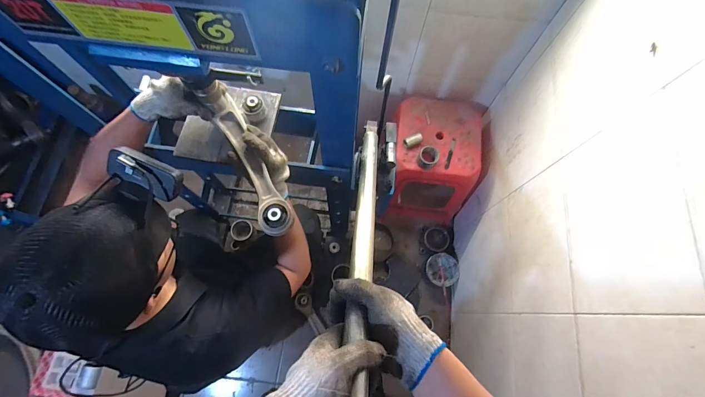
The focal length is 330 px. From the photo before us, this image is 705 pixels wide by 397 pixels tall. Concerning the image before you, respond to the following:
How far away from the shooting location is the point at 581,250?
2.012ft

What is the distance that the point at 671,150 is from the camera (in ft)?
1.516

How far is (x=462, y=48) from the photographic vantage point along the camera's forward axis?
0.945 meters

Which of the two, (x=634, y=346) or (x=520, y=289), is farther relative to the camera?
(x=520, y=289)

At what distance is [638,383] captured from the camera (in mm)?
455

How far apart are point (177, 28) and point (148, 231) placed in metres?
0.266

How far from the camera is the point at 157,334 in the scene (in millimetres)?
561

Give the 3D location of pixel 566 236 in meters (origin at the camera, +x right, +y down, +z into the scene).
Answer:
(0.426, 0.076, 0.656)

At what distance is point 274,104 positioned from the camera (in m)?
0.766

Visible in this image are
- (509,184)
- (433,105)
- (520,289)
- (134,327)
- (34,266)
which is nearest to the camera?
(34,266)

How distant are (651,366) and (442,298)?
804 mm

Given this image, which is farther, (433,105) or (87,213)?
(433,105)

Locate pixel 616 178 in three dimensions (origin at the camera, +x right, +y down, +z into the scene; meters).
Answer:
(0.444, -0.034, 0.555)

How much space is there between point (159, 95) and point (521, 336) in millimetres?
918

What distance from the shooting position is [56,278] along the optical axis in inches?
14.94

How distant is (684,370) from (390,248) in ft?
3.015

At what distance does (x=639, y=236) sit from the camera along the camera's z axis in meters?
0.501

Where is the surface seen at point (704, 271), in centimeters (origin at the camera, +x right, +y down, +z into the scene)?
(42.4, 8.7, 39.7)

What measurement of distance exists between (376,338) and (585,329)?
1.372 feet

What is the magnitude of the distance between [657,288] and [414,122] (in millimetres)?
729

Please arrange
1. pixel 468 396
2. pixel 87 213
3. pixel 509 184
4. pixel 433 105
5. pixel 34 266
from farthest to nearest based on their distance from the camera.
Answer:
pixel 433 105
pixel 509 184
pixel 87 213
pixel 34 266
pixel 468 396

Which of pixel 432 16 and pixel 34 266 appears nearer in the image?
pixel 34 266

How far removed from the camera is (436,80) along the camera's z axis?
1066mm
